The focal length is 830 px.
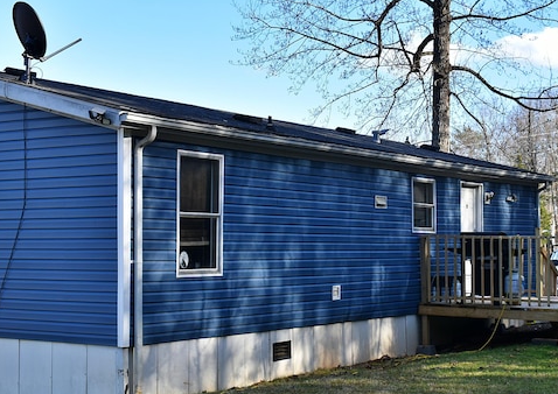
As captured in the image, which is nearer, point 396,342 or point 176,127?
point 176,127

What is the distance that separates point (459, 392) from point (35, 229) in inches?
193

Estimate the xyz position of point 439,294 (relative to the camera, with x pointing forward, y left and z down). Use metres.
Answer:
(12.98, -2.53, 1.54)

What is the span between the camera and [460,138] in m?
47.9

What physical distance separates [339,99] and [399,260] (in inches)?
430

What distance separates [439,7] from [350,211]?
11.9 meters

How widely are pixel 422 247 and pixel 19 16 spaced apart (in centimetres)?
699

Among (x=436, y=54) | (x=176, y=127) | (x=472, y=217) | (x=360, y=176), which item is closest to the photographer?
(x=176, y=127)

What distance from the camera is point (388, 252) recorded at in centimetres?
1251

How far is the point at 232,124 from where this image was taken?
33.6 ft

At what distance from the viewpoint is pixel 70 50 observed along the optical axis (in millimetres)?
10412

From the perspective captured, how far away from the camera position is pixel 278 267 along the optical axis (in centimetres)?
1056

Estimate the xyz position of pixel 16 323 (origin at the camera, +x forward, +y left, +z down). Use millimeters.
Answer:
(9341, 2940, 1421)

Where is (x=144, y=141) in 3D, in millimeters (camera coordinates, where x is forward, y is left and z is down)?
(8581, 1395, -574)

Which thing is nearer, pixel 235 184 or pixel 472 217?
pixel 235 184

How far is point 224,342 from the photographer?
973 cm

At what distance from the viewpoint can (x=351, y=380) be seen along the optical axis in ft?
30.3

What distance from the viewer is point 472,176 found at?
1446 cm

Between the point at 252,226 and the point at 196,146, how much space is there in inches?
53.7

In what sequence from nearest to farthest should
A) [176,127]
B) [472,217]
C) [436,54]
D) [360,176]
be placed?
[176,127] → [360,176] → [472,217] → [436,54]

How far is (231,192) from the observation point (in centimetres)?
985

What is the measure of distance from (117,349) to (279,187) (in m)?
3.17

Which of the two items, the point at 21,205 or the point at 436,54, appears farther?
the point at 436,54
